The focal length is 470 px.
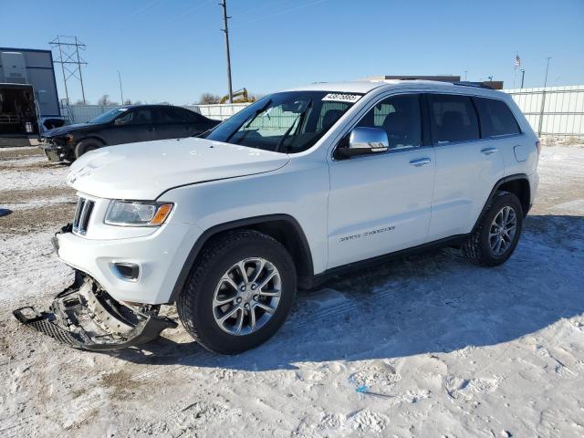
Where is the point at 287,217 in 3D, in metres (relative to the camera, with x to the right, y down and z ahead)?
(-0.03, -0.01, 3.21)

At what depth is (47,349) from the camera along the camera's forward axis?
3334mm

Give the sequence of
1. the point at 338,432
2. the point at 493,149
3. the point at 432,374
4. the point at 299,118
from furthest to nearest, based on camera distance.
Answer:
the point at 493,149
the point at 299,118
the point at 432,374
the point at 338,432

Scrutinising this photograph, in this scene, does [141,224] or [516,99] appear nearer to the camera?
[141,224]

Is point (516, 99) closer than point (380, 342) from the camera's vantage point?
No

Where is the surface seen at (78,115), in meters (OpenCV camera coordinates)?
(-14.05, -6.83, 30.70)

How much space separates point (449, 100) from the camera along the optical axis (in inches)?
175

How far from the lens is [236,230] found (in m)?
3.12

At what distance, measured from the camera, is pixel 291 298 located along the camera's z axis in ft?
11.1

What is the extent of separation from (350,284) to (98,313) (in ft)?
7.37

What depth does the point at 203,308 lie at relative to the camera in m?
2.97

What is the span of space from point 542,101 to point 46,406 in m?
22.4

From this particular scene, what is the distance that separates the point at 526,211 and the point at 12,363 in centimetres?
512

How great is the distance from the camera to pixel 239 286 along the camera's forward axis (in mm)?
3150

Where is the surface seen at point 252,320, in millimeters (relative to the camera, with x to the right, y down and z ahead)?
(-277, 710, 3248)

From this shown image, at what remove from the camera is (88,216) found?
3037 mm

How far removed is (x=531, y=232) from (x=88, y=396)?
5707 millimetres

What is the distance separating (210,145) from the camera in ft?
12.6

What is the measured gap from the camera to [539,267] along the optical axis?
494cm

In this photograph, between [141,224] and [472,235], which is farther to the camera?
[472,235]

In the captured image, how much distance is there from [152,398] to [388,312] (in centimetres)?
199

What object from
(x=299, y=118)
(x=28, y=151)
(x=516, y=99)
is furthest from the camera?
(x=516, y=99)

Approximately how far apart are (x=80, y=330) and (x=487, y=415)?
2627 millimetres
